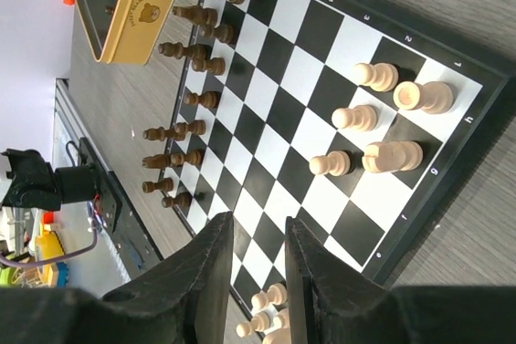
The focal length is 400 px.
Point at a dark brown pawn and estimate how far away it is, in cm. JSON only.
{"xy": [212, 65], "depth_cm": 33.6}
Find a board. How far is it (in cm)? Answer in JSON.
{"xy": [314, 27], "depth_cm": 26.3}
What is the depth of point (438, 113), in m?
0.202
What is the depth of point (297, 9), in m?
0.273
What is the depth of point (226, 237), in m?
0.129
